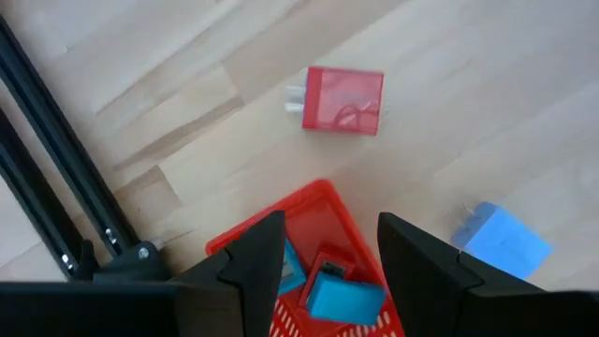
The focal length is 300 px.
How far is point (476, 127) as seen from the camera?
0.865 ft

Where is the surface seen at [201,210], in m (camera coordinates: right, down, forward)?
(-0.098, 0.038, 0.295)

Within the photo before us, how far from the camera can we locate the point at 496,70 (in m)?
0.258

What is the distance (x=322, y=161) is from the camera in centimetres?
27.9

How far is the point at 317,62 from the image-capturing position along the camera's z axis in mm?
272

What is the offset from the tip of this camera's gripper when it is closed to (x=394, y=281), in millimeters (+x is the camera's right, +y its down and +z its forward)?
(17, 14, -20)

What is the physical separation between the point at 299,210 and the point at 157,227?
0.144 meters

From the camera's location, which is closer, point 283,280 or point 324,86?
point 324,86

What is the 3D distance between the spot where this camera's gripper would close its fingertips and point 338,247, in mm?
181

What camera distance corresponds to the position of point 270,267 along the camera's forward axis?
0.266ft

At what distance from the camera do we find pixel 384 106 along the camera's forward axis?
27.0 centimetres

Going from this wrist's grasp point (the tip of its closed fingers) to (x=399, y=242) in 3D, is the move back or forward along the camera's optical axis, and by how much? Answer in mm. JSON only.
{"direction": "back", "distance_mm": 24}

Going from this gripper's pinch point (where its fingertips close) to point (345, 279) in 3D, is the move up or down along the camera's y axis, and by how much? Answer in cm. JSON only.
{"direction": "down", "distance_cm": 7.7}

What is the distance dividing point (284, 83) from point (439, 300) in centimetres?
24.2

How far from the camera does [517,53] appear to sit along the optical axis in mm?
256

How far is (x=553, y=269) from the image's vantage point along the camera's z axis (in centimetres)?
26.7

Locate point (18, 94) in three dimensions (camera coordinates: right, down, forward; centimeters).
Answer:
(-26.8, -7.3, 28.3)

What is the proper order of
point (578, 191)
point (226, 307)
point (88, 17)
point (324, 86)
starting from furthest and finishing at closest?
1. point (88, 17)
2. point (578, 191)
3. point (324, 86)
4. point (226, 307)

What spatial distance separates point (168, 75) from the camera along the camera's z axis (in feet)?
0.942

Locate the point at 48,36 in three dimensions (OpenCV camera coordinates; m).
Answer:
(-0.251, -0.134, 0.296)

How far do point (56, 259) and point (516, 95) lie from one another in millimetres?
450

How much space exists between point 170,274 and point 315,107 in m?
0.213

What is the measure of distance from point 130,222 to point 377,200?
24.5cm

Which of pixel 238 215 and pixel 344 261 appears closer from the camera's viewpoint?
pixel 344 261

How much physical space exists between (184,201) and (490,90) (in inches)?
11.72

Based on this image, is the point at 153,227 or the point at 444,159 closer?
the point at 444,159

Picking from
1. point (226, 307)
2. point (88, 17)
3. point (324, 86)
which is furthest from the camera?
point (88, 17)
